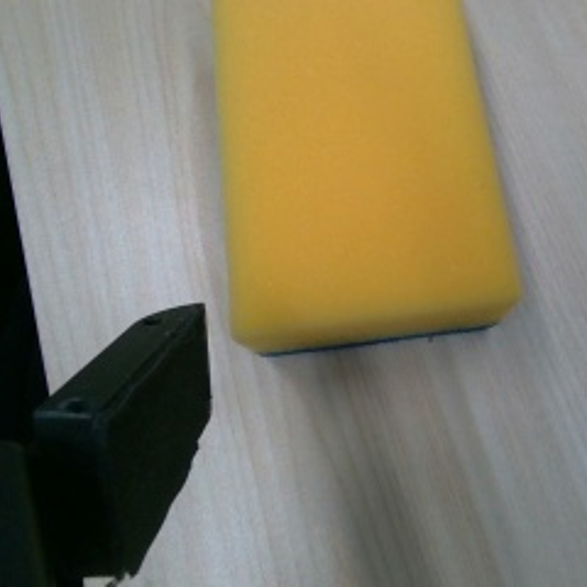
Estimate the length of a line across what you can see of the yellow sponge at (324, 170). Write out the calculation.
Actual size: about 6.8 cm
Opposite edges: (224, 177), (493, 160)
Size in the image = sqrt((493 - 224)^2 + (177 - 160)^2) = 270 px
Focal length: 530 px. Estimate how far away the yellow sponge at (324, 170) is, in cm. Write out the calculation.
Depth = focal length * actual size / size in the image = 530 * 6.8 / 270 = 13.3 cm
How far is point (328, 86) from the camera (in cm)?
13.8
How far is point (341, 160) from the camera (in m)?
0.133
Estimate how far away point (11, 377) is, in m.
0.242
